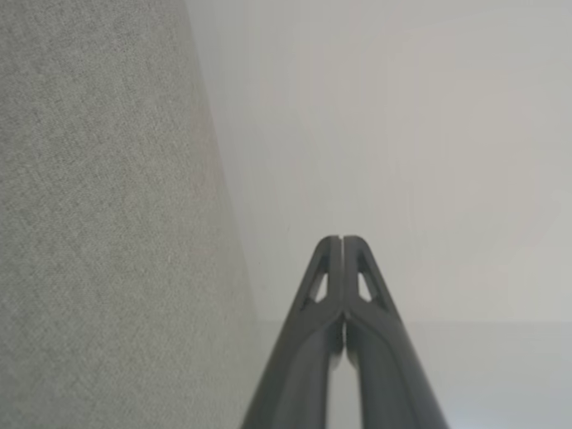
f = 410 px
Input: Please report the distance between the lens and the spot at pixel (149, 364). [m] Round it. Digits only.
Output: 0.27
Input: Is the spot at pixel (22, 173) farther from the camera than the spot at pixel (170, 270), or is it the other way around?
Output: spot at pixel (170, 270)
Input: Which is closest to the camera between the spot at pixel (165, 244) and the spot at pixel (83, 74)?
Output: spot at pixel (83, 74)
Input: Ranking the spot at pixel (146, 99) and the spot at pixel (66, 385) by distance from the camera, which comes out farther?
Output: spot at pixel (146, 99)
